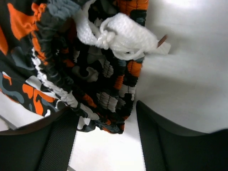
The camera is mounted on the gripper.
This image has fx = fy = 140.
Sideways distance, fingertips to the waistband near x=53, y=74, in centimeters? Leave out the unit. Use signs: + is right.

-3.0

